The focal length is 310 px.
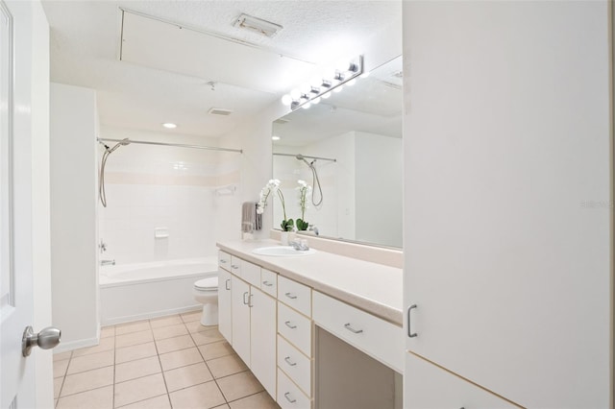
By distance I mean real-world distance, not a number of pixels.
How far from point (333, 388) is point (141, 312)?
2682 millimetres

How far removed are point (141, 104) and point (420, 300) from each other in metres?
3.26

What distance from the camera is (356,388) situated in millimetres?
1519

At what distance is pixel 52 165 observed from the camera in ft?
8.12

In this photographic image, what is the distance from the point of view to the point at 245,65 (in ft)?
7.31

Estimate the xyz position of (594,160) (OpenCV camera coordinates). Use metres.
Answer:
(0.50, -0.08, 0.54)

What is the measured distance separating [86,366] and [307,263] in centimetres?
201

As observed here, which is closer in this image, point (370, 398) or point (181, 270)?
point (370, 398)

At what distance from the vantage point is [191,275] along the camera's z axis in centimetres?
356

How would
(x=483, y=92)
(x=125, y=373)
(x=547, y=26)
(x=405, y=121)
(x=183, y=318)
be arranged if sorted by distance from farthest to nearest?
(x=183, y=318) → (x=125, y=373) → (x=405, y=121) → (x=483, y=92) → (x=547, y=26)

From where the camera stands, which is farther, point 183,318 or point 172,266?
point 172,266

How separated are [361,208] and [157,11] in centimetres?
160

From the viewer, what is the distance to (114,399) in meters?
1.94

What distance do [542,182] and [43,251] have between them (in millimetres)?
2026

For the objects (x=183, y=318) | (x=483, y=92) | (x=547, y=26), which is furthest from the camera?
(x=183, y=318)

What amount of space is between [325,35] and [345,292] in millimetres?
1501

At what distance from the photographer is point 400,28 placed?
5.45ft

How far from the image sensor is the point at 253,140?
11.4 ft

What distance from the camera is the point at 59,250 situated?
8.29 ft

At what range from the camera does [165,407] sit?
1.86 m

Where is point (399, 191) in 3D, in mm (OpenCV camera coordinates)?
(516, -73, 1717)

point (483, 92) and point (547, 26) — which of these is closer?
point (547, 26)

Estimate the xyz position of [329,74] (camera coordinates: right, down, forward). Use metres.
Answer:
(0.15, -0.93, 2.18)
